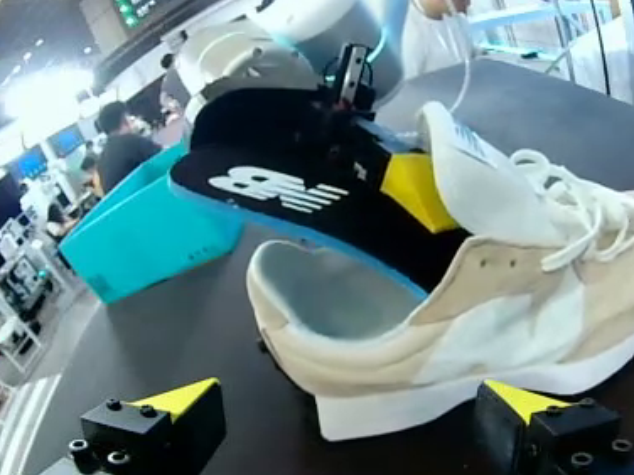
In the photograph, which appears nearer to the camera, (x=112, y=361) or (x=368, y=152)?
(x=368, y=152)

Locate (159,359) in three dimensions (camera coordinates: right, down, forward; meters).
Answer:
(-0.180, 0.135, 0.358)

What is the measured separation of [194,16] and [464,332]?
671.8 centimetres

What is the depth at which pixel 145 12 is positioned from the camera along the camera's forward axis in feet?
16.18

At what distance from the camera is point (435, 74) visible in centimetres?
86.8

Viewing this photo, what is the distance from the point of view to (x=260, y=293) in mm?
176

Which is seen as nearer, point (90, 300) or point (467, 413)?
point (467, 413)

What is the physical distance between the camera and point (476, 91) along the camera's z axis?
0.63 metres

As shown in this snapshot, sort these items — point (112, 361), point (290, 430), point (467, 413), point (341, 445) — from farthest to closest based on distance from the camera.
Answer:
point (112, 361) → point (290, 430) → point (341, 445) → point (467, 413)

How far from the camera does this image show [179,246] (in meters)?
0.49

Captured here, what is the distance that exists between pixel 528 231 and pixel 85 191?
5.88 m

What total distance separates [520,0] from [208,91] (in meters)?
4.94

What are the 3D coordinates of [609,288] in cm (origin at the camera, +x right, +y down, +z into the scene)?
(15.2, 2.6, 13.9)

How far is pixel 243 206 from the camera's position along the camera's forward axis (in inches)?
5.43

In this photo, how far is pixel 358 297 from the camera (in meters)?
0.20

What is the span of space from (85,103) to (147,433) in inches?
276.32

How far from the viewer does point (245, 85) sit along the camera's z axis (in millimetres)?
193

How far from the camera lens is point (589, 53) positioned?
1272mm

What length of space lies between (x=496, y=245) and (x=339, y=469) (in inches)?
6.30

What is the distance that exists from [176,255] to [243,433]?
322 mm

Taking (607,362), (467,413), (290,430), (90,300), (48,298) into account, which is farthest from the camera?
(48,298)

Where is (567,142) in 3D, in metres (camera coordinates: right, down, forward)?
(0.308, -0.124, 0.354)

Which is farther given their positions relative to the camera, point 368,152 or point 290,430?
point 290,430
